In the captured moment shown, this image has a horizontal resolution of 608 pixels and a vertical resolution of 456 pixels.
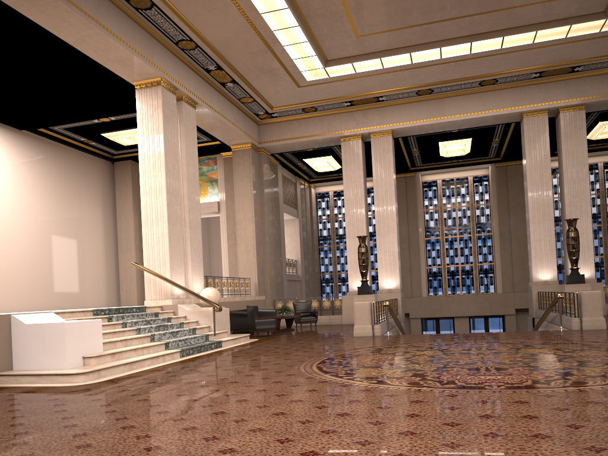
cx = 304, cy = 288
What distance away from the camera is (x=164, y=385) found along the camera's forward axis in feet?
21.2

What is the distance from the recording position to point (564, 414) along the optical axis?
399 centimetres

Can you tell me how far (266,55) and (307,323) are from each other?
7.87 meters

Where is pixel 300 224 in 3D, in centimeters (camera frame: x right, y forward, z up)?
(-17, 2336, 283)

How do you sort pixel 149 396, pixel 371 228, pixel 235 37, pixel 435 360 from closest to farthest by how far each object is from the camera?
pixel 149 396, pixel 435 360, pixel 235 37, pixel 371 228

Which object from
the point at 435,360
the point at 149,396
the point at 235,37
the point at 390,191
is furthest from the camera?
the point at 390,191

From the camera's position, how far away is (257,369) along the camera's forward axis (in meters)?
7.43

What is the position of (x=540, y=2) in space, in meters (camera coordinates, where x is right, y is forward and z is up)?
(5.41, 11.97, 6.53)

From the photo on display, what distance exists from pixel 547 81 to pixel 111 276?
1597 centimetres

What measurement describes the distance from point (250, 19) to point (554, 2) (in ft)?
22.9

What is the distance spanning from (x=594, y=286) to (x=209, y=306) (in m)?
11.2

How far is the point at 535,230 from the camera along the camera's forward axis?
635 inches

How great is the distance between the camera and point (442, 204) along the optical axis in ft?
78.7

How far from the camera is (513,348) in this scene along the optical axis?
8.39 m

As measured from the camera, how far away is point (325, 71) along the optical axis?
48.4 feet

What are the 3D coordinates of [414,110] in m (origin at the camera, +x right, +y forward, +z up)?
(3.57, 16.97, 5.77)

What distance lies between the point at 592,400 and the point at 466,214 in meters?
20.4

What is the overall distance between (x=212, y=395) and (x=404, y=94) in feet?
45.3

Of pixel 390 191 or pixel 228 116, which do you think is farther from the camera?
pixel 390 191

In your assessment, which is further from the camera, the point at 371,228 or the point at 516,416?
the point at 371,228

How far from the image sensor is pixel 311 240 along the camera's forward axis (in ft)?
81.9

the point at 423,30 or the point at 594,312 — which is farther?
the point at 423,30

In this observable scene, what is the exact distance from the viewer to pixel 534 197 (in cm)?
1616
